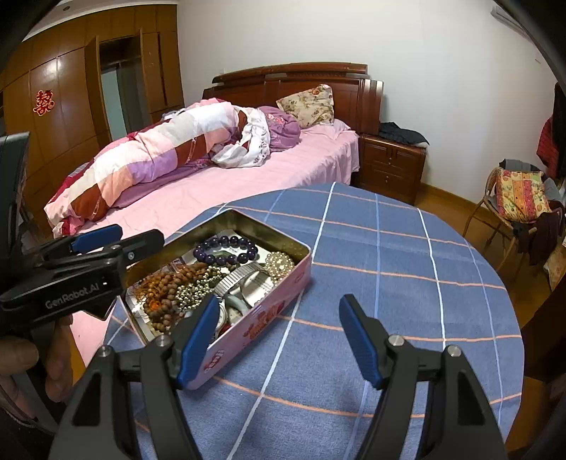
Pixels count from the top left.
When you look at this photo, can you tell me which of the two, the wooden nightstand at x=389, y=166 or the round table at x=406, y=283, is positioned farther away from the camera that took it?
The wooden nightstand.

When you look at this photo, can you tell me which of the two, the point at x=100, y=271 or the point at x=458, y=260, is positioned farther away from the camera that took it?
The point at x=458, y=260.

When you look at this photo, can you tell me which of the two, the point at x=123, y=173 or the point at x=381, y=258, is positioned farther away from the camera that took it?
The point at x=123, y=173.

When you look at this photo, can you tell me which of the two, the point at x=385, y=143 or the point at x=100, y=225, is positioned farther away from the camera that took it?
The point at x=385, y=143.

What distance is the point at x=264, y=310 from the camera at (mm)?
198 mm.

